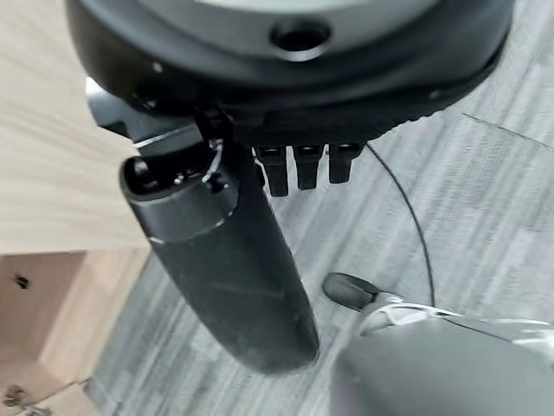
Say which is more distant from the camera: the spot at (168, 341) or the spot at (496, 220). the spot at (168, 341)
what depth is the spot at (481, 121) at about 54.6 centimeters
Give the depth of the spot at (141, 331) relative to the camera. about 65.7 centimeters
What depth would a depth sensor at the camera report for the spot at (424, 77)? about 4.8 centimeters
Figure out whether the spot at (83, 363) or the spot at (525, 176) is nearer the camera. the spot at (525, 176)
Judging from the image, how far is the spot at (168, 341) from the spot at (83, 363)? about 20.2 centimeters
